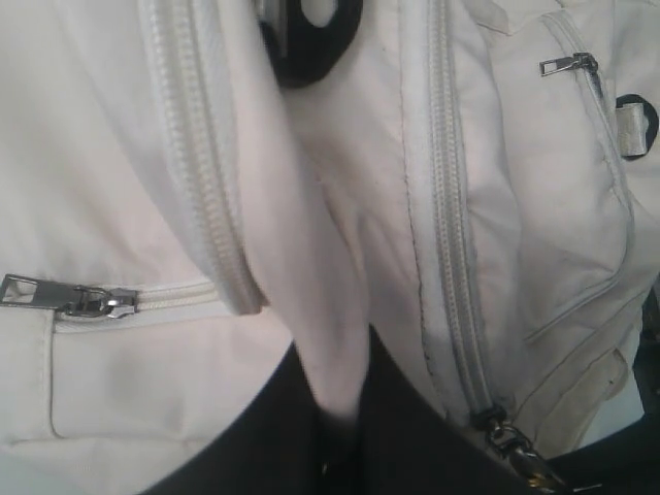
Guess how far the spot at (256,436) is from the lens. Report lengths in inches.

about 2.8 in

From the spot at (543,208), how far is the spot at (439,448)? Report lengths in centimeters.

about 32.1 cm

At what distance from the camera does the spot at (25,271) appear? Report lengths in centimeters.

about 20.2 cm

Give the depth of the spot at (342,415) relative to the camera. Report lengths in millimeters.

about 86 mm

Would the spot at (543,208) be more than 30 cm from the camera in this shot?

yes

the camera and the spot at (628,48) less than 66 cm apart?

yes

